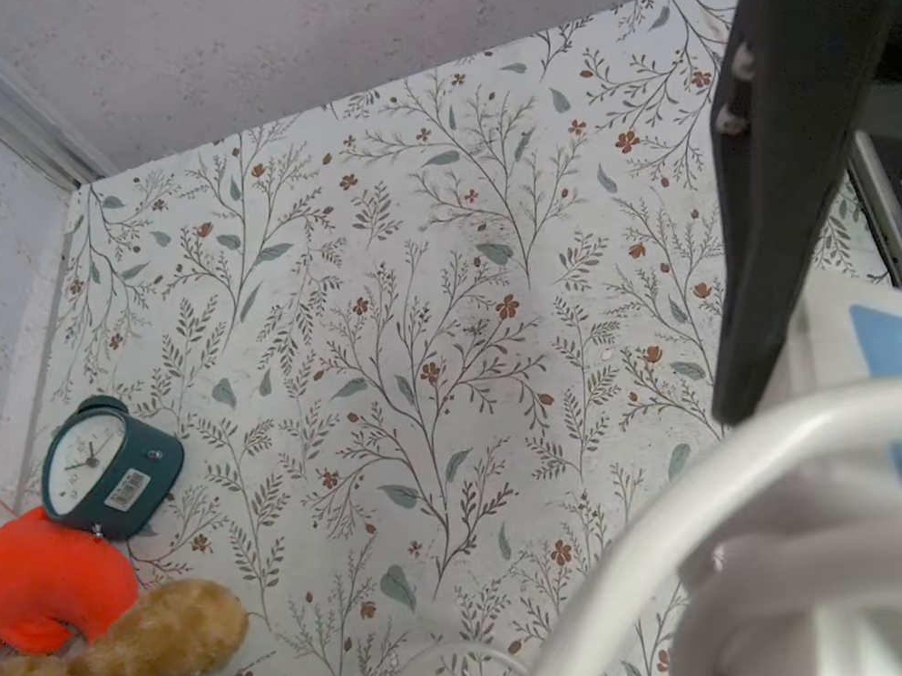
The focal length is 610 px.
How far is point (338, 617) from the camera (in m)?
0.423
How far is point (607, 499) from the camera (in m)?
0.402
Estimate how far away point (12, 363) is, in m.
0.572
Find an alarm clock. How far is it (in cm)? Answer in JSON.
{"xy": [114, 462], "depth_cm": 44.7}
